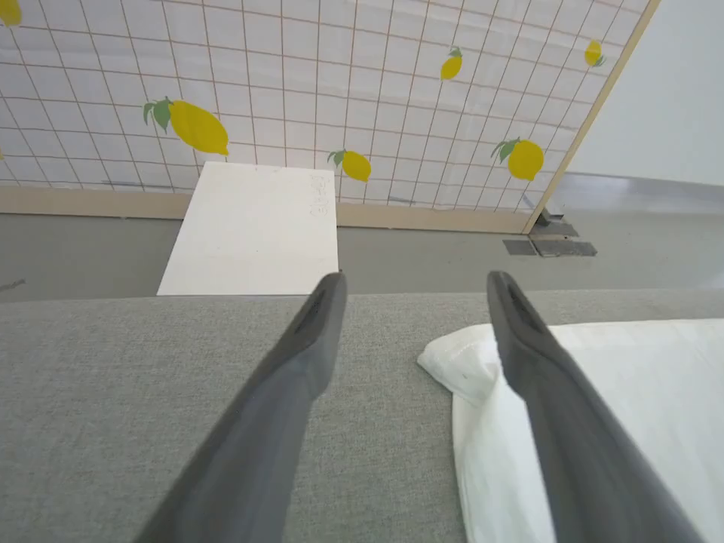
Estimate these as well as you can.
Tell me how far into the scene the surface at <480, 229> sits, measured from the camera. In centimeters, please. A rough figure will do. Roughly 83 centimeters.
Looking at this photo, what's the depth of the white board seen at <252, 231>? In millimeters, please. It's roughly 568 millimeters from the lens.
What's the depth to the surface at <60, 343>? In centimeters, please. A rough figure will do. Depth: 21 centimeters.
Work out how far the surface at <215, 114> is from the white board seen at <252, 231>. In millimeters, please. Just about 202 millimeters.
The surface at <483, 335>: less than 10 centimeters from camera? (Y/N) N
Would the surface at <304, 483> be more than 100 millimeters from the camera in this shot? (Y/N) Y
